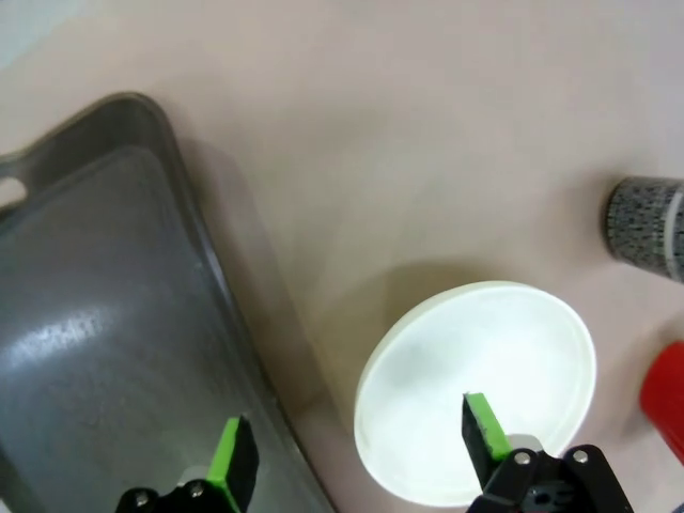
> From the camera, how far is pixel (187, 281)?
a) 0.117 m b) 0.273 m c) 0.178 m
c
> Depth to pixel (389, 179), please.
a) 0.383 m b) 0.175 m
b
> Estimate depth: pixel (580, 277).
a) 0.297 m b) 0.467 m c) 0.189 m
c
> Find the distance between pixel (423, 451) and the camera.
a) 0.299 m b) 0.971 m c) 0.166 m d) 0.539 m
c
